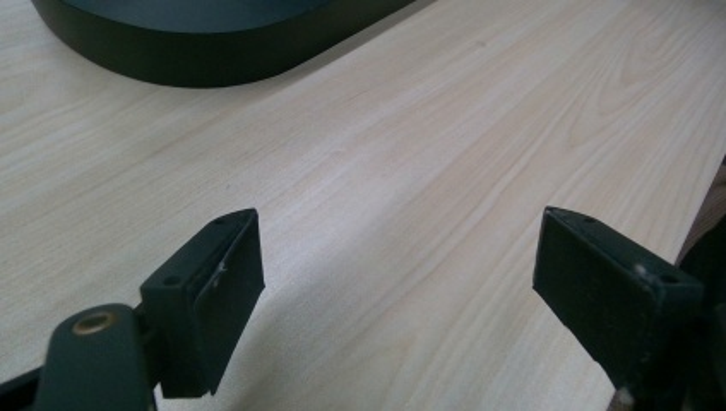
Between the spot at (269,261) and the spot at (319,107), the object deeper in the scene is the spot at (319,107).
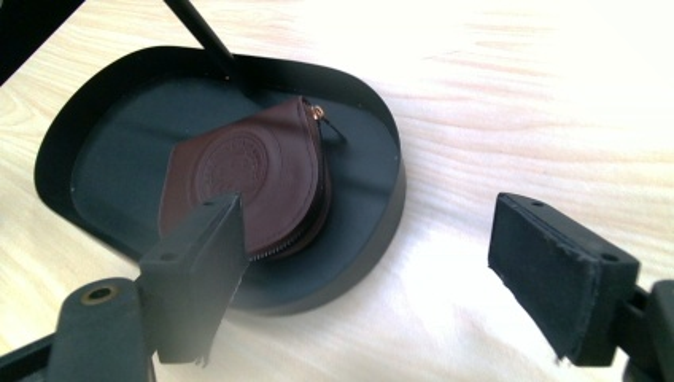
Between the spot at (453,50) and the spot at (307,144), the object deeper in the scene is the spot at (453,50).
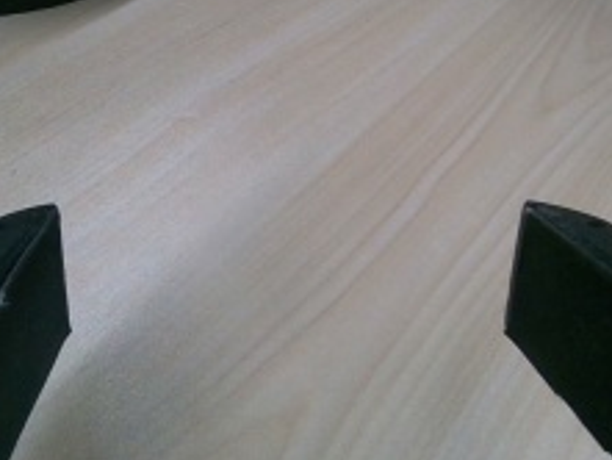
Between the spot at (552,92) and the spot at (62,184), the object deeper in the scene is the spot at (552,92).
